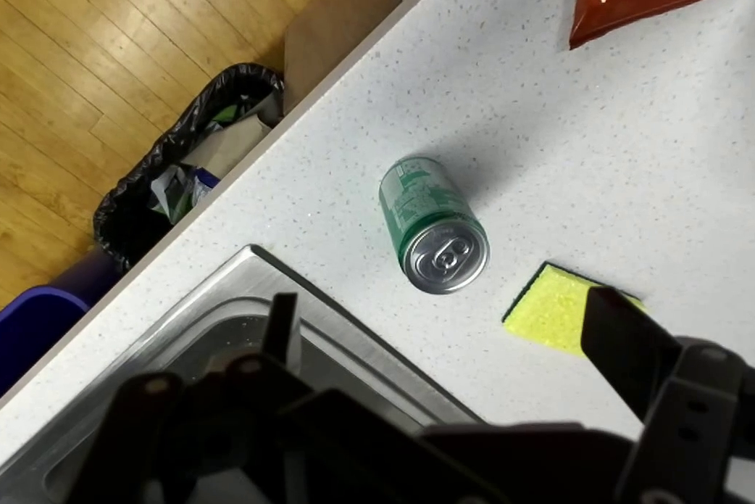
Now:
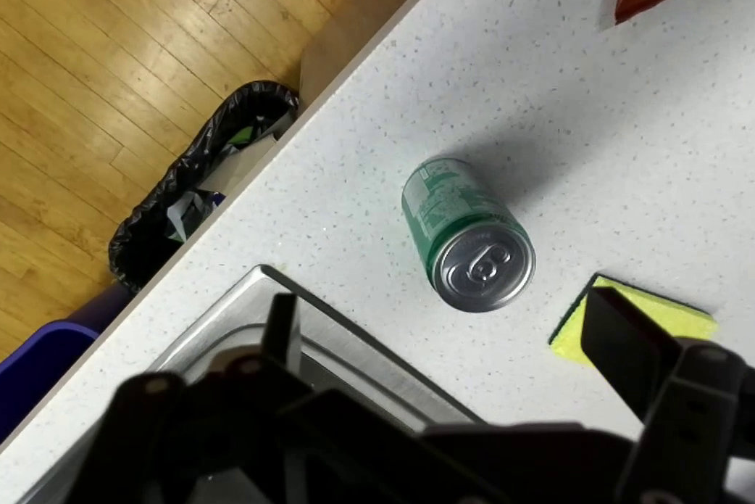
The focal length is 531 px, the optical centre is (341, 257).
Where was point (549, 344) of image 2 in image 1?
[502, 322]
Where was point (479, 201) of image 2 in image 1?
[445, 200]
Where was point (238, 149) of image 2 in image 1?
[222, 127]
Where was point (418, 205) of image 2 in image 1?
[393, 199]
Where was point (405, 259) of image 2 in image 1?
[379, 243]
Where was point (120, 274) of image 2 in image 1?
[104, 243]
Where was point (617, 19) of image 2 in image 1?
[572, 44]
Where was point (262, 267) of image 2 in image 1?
[252, 246]
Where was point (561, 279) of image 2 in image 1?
[515, 266]
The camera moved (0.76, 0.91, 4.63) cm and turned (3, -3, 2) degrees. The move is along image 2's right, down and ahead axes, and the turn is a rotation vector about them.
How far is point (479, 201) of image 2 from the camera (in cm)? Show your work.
Match in image 1: (445, 200)
Lens distortion: small
Without the rotation = (445, 200) rotated by (-3, 3, -2) degrees = (472, 223)
Parallax in y = 223 - 201 = 22 px
Pixels from centre = 223 - 257 = -34 px
Depth = (focal length × move down - pixels from centre × move ahead) / parallax = (531 × 0.91 - (-34) × 4.63) / 22 = (483.21 - (-157.42)) / 22 = 640.63 / 22 = 29.1 cm
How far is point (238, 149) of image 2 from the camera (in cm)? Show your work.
Match in image 1: (222, 127)
Lens distortion: small
Without the rotation = (222, 127) rotated by (-3, 3, -2) degrees = (248, 161)
Parallax in y = 161 - 149 = 12 px
Pixels from centre = 161 - 257 = -96 px
Depth = (focal length × move down - pixels from centre × move ahead) / parallax = (531 × 0.91 - (-96) × 4.63) / 12 = (483.21 - (-444.48)) / 12 = 927.69 / 12 = 77.3 cm
